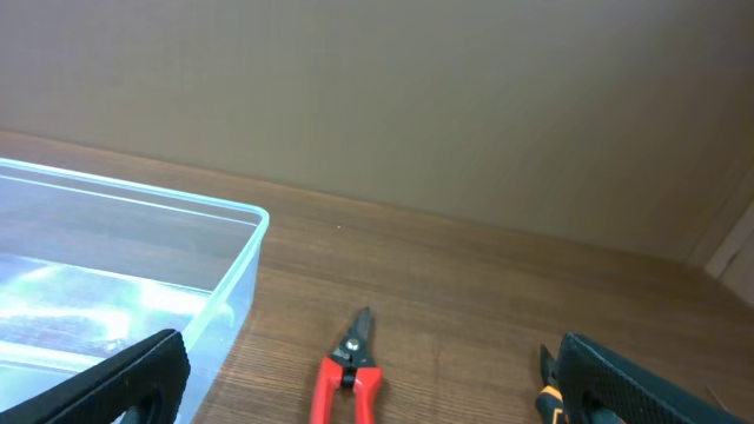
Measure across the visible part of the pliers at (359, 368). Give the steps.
Actual size ≈ 4.9 cm
Edge pixels: (321, 362), (382, 373)
Size in pixels = sqrt((382 - 321)^2 + (373 - 362)^2) = 62 px
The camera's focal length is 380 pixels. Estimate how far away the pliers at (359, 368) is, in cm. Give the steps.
Depth = focal length * actual size / size in pixels = 380 * 4.9 / 62 = 30.0 cm
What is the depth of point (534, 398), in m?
0.327
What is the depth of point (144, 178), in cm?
56.3
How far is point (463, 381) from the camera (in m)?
0.330
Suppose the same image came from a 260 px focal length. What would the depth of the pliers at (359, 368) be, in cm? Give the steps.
Depth = focal length * actual size / size in pixels = 260 * 4.9 / 62 = 20.5 cm
